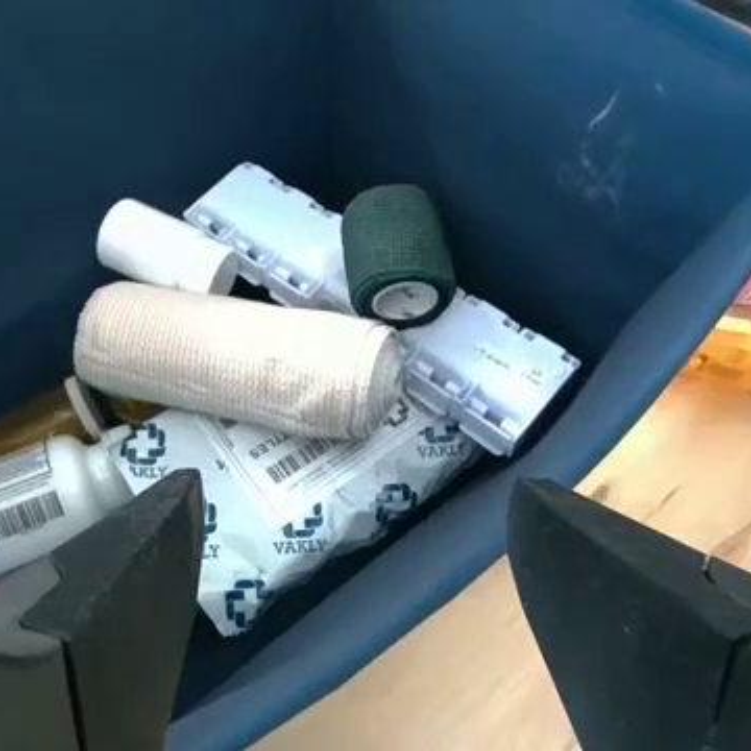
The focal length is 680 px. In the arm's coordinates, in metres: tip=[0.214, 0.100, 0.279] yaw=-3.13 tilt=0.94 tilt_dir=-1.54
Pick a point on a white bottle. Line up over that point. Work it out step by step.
White bottle: at (7, 512)
Where the gripper would land: (329, 727)
Error right in the picture ≈ -0.169 m
Error up in the picture ≈ 0.094 m
Picture right, in the arm's axes = (cos(yaw), sin(yaw)) = (cos(-3.13), sin(-3.13)) = (-1.000, -0.012)
Picture up, in the arm's axes = (-sin(yaw), cos(yaw)) = (0.012, -1.000)
Move = error right · picture right + error up · picture up = -0.169 · (-1.000, -0.012) + 0.094 · (0.012, -1.000) = (0.170, -0.092) m
Goal = tip + move = (0.214, 0.100) + (0.170, -0.092) = (0.384, 0.008) m
Length of the move = √(0.170² + (-0.092)²) = 0.193 m
Lined up already (within 0.02 m)? 0.193 ≥ 0.02, so no
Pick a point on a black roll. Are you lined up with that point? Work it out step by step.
Black roll: at (397, 251)
Where the gripper would land: (329, 727)
Error right in the picture ≈ 0.033 m
Error up in the picture ≈ 0.175 m
Picture right, in the arm's axes = (cos(yaw), sin(yaw)) = (cos(-3.13), sin(-3.13)) = (-1.000, -0.012)
Picture up, in the arm's axes = (-sin(yaw), cos(yaw)) = (0.012, -1.000)
Move = error right · picture right + error up · picture up = 0.033 · (-1.000, -0.012) + 0.175 · (0.012, -1.000) = (-0.031, -0.175) m
Goal = tip + move = (0.214, 0.100) + (-0.031, -0.175) = (0.183, -0.075) m
Length of the move = √((-0.031)² + (-0.175)²) = 0.178 m
Lined up (within 0.02 m)? 0.178 ≥ 0.02, so no
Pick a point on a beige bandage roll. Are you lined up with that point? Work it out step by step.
Beige bandage roll: at (236, 359)
Where the gripper would land: (329, 727)
Error right in the picture ≈ -0.041 m
Error up in the picture ≈ 0.135 m
Picture right, in the arm's axes = (cos(yaw), sin(yaw)) = (cos(-3.13), sin(-3.13)) = (-1.000, -0.012)
Picture up, in the arm's axes = (-sin(yaw), cos(yaw)) = (0.012, -1.000)
Move = error right · picture right + error up · picture up = -0.041 · (-1.000, -0.012) + 0.135 · (0.012, -1.000) = (0.043, -0.135) m
Goal = tip + move = (0.214, 0.100) + (0.043, -0.135) = (0.257, -0.035) m
Length of the move = √(0.043² + (-0.135)²) = 0.142 m
Lined up (within 0.02 m)? 0.142 ≥ 0.02, so no
